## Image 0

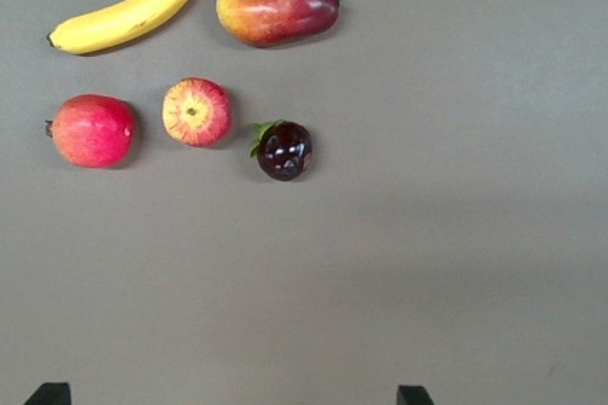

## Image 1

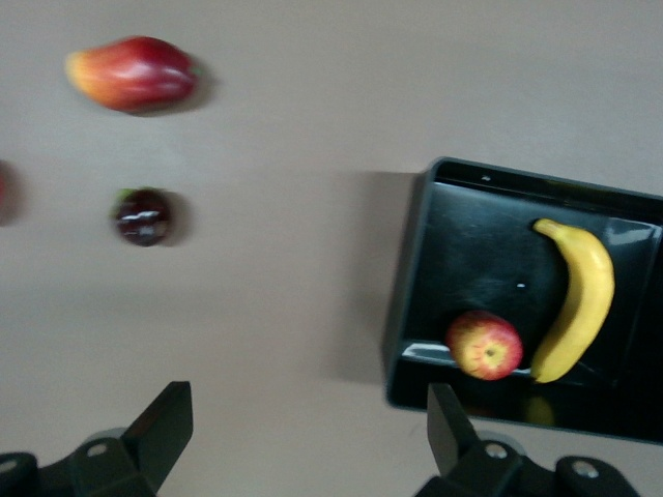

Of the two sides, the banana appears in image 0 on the left.
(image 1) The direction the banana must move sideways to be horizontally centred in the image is left.
